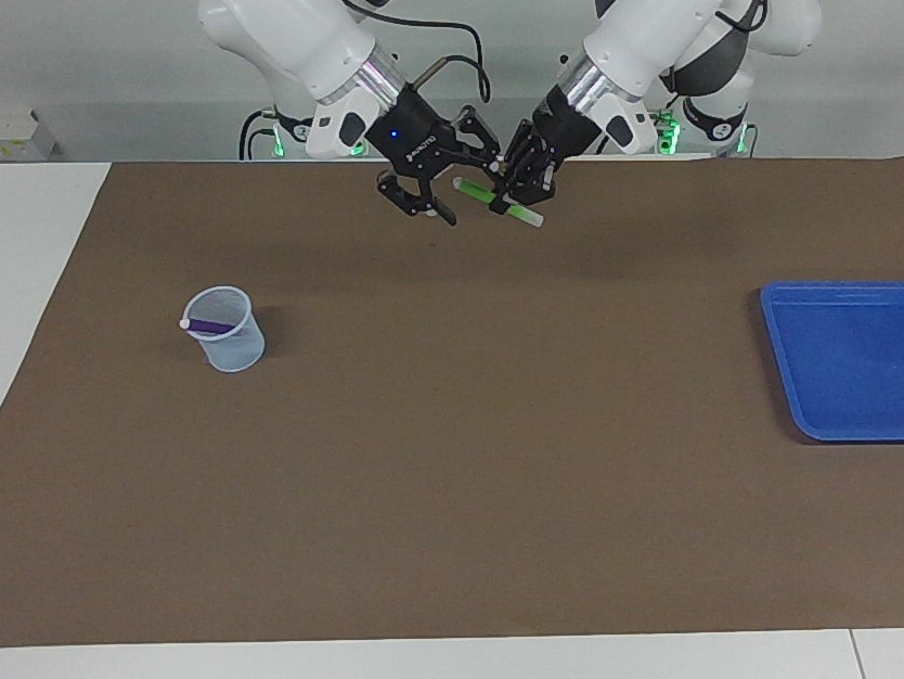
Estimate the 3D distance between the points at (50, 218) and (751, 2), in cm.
115.4
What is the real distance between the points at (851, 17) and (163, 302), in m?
1.761
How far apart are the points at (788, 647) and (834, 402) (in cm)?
34.3
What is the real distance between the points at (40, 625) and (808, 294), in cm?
112.7
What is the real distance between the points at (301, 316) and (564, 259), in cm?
43.1
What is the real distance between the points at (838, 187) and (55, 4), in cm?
182.3
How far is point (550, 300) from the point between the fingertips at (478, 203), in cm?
30.5
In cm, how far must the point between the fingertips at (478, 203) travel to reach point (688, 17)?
31.3
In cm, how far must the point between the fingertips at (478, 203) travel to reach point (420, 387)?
31.3
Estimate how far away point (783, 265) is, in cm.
110.5
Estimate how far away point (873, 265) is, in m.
1.112
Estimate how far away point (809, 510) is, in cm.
87.4
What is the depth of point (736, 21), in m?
0.745
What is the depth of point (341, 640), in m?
0.776
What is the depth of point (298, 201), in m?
1.176
